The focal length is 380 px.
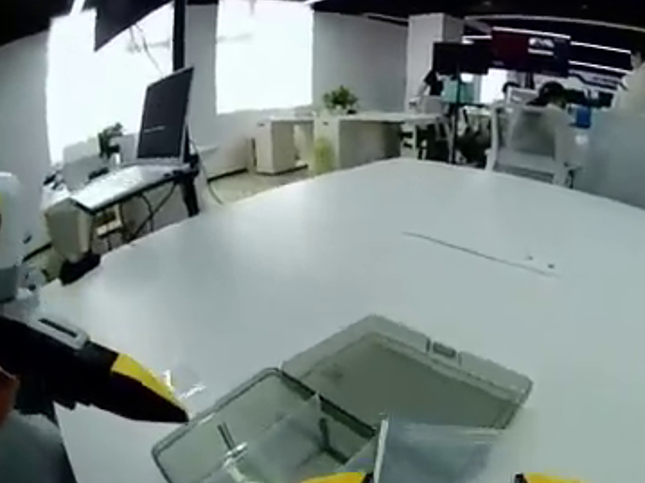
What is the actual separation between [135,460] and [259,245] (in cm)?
42.4

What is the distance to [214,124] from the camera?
183.22 inches

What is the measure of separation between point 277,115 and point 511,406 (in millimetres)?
5164

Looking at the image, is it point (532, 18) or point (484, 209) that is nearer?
point (484, 209)

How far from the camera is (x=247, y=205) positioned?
88.3 centimetres

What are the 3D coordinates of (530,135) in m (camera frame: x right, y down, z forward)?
(1.159, -0.666, 1.915)

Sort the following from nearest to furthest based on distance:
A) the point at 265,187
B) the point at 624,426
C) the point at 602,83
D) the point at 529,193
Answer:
the point at 624,426 < the point at 529,193 < the point at 265,187 < the point at 602,83

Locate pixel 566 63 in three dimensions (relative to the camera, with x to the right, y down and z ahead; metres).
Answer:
(1.711, -1.468, 2.237)

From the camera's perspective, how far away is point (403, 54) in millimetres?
6221

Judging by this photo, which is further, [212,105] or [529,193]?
[212,105]

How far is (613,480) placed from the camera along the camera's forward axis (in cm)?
16.4

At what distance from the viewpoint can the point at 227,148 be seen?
4.820 metres

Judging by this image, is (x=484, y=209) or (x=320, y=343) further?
(x=484, y=209)

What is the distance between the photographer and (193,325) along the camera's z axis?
42.8 cm

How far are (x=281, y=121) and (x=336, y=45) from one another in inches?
77.72

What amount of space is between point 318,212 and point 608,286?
54.6 centimetres

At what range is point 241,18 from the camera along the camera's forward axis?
450.0 centimetres

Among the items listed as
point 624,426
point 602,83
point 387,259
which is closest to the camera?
point 624,426

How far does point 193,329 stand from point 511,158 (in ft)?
7.039

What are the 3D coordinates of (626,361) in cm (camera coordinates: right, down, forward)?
(29.5, 11.3, 27.1)

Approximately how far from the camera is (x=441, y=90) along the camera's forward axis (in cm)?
414.6

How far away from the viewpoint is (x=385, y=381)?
28.0cm

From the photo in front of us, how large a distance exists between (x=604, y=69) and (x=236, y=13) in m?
5.604
